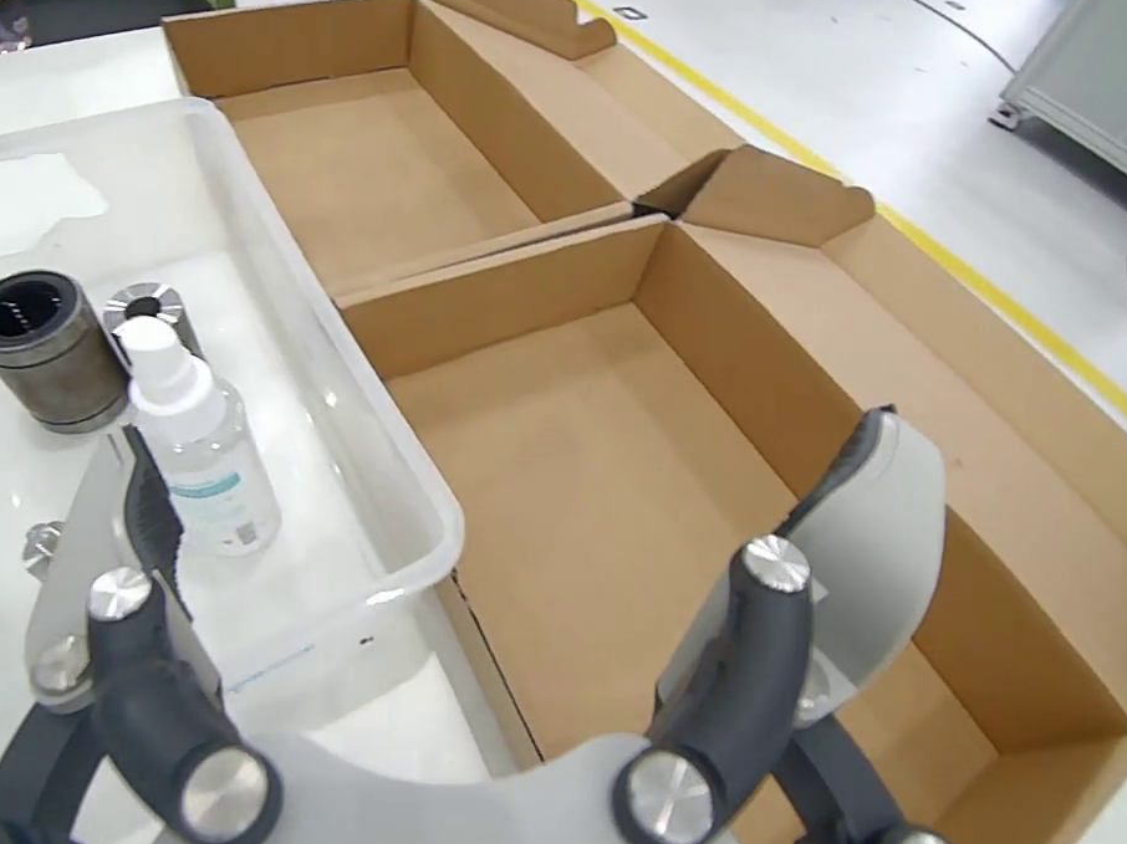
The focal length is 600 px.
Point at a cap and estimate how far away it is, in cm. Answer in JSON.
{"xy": [177, 397], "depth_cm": 19.7}
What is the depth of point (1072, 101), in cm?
202.9
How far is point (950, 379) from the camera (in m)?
0.396
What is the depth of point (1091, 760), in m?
0.212
